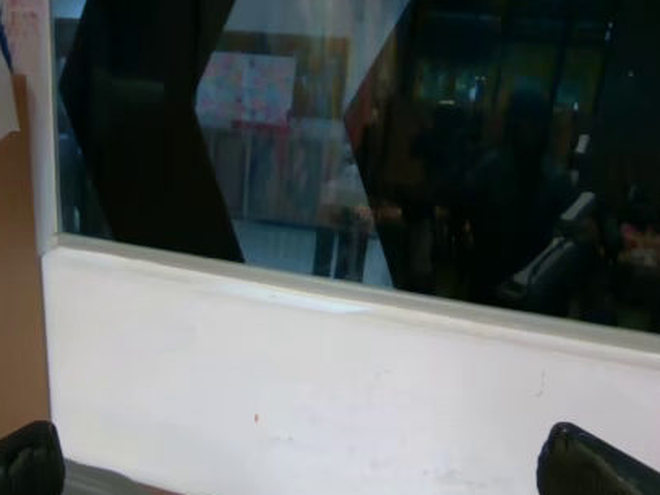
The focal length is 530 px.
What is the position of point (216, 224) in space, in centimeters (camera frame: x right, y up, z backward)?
(-15.9, 3.1, -73.2)

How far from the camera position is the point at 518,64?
2.014 ft

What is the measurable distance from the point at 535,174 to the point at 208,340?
18.77 inches

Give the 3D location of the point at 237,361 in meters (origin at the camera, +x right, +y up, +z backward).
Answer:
(-0.131, -0.160, -0.733)

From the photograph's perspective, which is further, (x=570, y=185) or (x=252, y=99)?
(x=252, y=99)

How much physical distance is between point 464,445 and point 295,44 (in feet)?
1.830

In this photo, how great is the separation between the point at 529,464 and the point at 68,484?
54.9cm

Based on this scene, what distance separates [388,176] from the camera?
2.199 ft

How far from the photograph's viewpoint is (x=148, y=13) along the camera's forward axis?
26.92 inches

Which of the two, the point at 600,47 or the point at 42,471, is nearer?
the point at 42,471

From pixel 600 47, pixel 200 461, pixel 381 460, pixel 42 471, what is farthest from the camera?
pixel 200 461

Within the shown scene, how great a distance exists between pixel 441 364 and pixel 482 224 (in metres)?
0.183

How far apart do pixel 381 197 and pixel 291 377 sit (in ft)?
0.901

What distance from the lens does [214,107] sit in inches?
27.37

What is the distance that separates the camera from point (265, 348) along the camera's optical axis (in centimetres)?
72.0

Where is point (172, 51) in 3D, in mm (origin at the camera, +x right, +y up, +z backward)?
(-208, 258, -689)

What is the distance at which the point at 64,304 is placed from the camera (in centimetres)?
76.9

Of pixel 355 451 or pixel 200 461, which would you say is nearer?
pixel 355 451

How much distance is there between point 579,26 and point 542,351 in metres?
0.370

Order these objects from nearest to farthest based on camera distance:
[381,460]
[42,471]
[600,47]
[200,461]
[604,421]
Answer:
1. [42,471]
2. [600,47]
3. [604,421]
4. [381,460]
5. [200,461]

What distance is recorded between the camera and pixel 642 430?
2.122 ft

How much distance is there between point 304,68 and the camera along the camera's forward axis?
2.171ft

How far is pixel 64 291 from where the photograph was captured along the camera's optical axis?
764 mm
